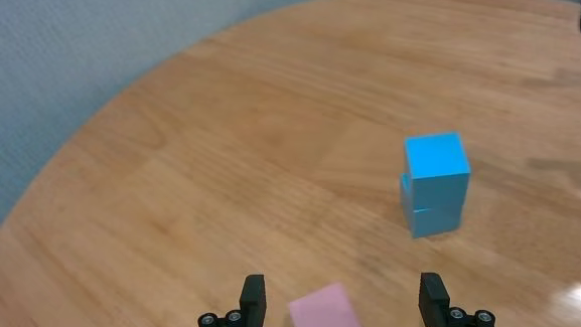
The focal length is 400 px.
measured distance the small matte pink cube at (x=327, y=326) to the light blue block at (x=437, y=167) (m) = 0.099
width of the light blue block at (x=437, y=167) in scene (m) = 0.031
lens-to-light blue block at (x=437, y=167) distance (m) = 0.209
